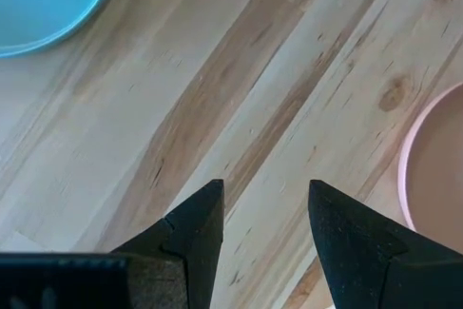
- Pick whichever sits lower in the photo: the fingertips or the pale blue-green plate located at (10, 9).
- The fingertips.
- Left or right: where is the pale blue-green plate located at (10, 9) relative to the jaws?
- Left.
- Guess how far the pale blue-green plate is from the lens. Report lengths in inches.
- 8.9 in.
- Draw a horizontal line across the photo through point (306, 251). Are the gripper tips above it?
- Yes.
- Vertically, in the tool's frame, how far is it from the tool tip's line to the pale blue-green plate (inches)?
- Up 2.8 in.
